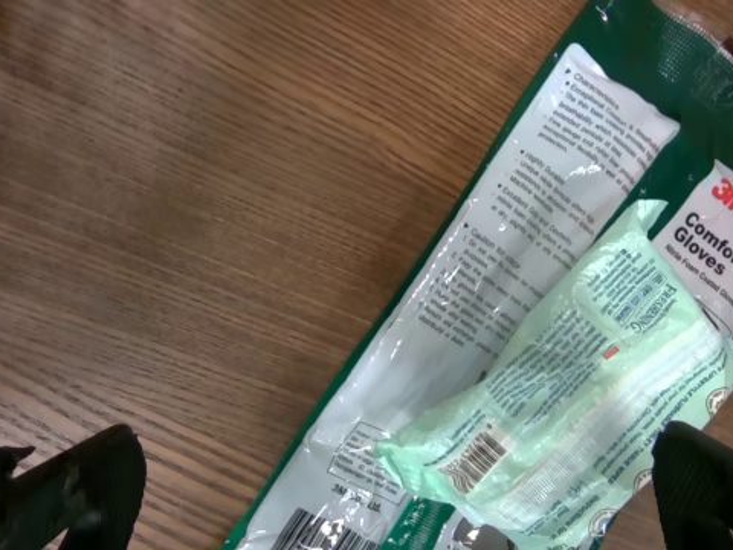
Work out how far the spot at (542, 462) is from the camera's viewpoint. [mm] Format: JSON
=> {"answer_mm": 156}
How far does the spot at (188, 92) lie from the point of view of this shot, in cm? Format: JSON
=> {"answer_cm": 18.1}
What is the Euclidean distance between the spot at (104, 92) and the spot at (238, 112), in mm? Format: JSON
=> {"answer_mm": 46}
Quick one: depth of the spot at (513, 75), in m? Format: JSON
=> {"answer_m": 0.188}
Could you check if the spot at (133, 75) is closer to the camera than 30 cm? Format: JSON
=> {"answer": true}
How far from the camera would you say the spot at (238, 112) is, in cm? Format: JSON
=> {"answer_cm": 18.2}
